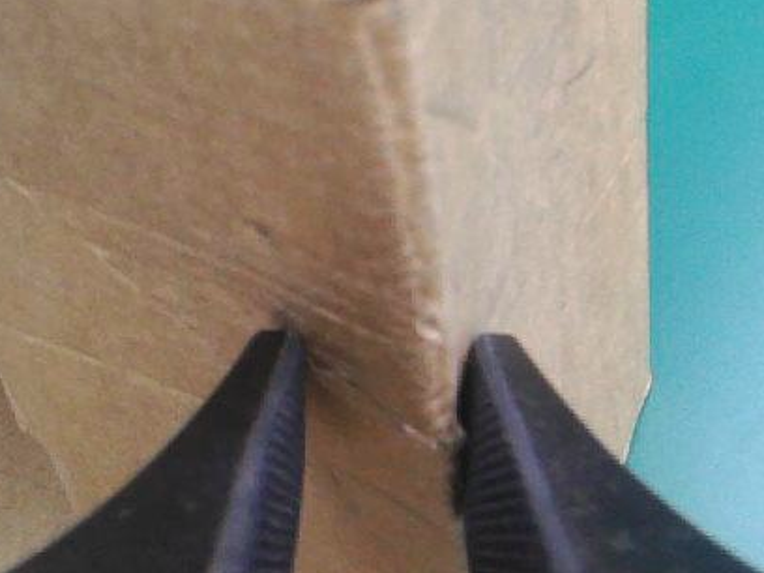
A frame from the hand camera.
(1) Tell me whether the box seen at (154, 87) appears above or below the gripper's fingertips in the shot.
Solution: above
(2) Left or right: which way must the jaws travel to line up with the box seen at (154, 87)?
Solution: left
